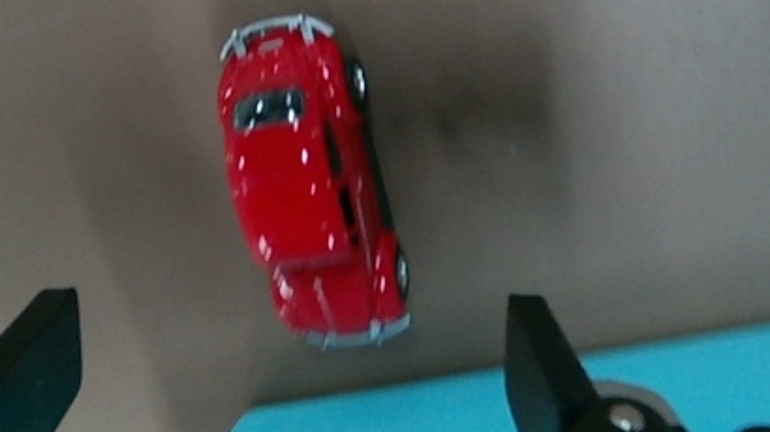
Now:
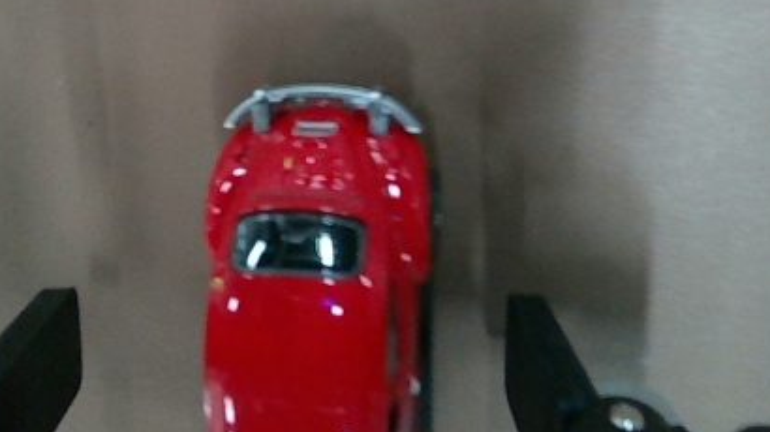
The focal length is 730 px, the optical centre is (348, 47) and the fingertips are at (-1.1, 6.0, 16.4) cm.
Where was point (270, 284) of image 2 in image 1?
[259, 134]
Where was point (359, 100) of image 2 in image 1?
[293, 23]
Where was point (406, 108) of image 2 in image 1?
[323, 20]
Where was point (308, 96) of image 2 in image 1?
[265, 28]
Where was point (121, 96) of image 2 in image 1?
[155, 56]
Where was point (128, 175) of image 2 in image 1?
[169, 106]
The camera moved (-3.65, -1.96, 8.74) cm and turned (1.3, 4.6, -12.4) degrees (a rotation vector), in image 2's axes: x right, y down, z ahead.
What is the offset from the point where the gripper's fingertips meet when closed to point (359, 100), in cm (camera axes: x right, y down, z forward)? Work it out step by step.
In image 1: (293, 23)
Lens distortion: small
With the camera's turn undone = (293, 23) rotated by (-1.3, -4.6, 12.4) degrees = (239, 22)
Shift in x = 239 - 359 = -120 px
Pixels from centre = 239 - 348 = -109 px
Depth = (focal length × move right - pixels from centre × move ahead) / shift = (730 × (-3.65) - (-109) × 8.74) / (-120) = (-2664.5 - (-952.66)) / (-120) = -1711.84 / (-120) = 14.3 cm
Right of the camera = (x - centre x) × depth / focal length = (359 - 348) × 14.3 / 730 = 0.2 cm
Down from the camera = (y - centre y) × depth / focal length = (100 - 47) × 14.3 / 730 = 1.0 cm
From the fingertips = (right, down, depth) - fingertips = (0.2, 1.0, 14.3) - (-1.1, 6.0, 16.4) = (1.3, -5.0, -2.1) cm
Between the fingers? no
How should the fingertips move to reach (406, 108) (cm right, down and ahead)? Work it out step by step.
In image 1: (323, 20)
Lens distortion: small
With the camera's turn undone = (323, 20) rotated by (-1.3, -4.6, 12.4) degrees = (269, 25)
Shift in x = 269 - 406 = -137 px
Pixels from centre = 269 - 348 = -79 px
Depth = (focal length × move right - pixels from centre × move ahead) / shift = (730 × (-3.65) - (-79) × 8.74) / (-137) = (-2664.5 - (-690.46)) / (-137) = -1974.04 / (-137) = 14.4 cm
Right of the camera = (x - centre x) × depth / focal length = (406 - 348) × 14.4 / 730 = 1.1 cm
Down from the camera = (y - centre y) × depth / focal length = (108 - 47) × 14.4 / 730 = 1.2 cm
From the fingertips = (right, down, depth) - fingertips = (1.1, 1.2, 14.4) - (-1.1, 6.0, 16.4) = (2.2, -4.8, -2.0) cm
Between the fingers? no
